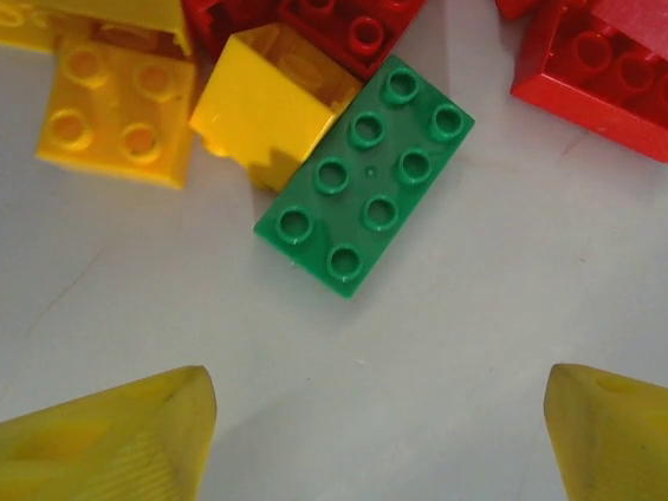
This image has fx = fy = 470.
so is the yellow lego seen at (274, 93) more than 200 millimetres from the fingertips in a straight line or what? No.
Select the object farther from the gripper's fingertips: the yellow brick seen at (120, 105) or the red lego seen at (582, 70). The red lego.
